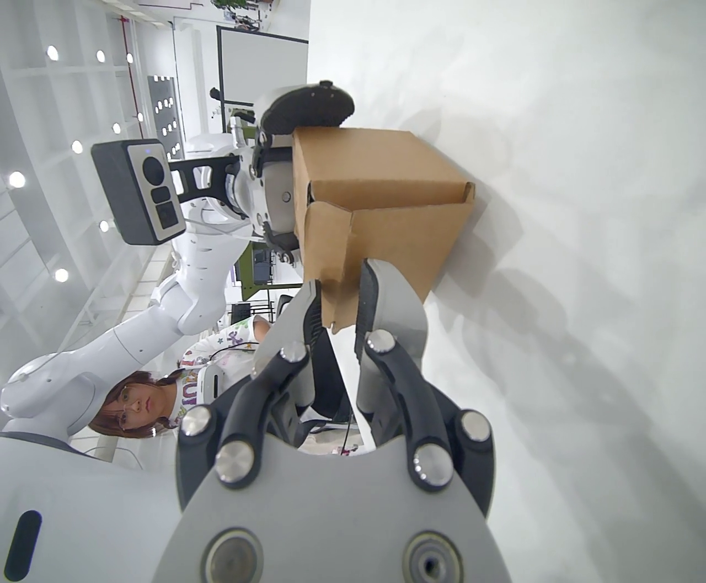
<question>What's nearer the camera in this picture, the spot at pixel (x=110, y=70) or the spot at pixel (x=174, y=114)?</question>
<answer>Closer: the spot at pixel (x=110, y=70)</answer>
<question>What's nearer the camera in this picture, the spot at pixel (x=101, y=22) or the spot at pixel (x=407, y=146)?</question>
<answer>Closer: the spot at pixel (x=407, y=146)</answer>
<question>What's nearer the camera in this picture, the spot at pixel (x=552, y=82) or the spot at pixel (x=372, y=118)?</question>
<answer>Closer: the spot at pixel (x=552, y=82)</answer>
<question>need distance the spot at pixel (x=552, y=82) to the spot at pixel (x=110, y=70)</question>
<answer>They're about 305.0 in apart.</answer>
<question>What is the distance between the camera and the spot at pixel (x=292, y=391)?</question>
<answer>The depth is 3.1 in.</answer>
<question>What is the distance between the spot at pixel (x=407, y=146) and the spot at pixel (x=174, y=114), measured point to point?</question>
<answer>My estimate is 303.9 in.</answer>
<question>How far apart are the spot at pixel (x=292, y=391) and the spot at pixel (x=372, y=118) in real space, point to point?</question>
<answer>Looks like 10.0 in.</answer>
